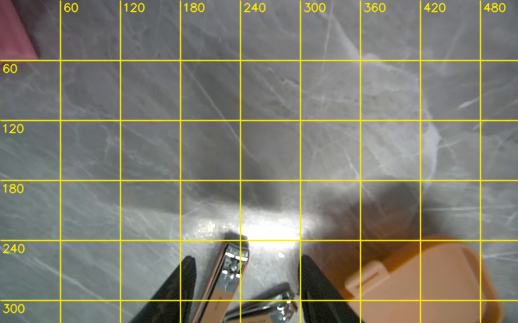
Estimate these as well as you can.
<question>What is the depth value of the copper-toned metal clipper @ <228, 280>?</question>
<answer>About 0.120 m.</answer>
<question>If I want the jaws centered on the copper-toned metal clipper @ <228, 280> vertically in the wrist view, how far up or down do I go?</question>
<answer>Down by 0.032 m.</answer>
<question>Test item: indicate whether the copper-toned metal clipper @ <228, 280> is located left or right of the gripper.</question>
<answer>Left.</answer>
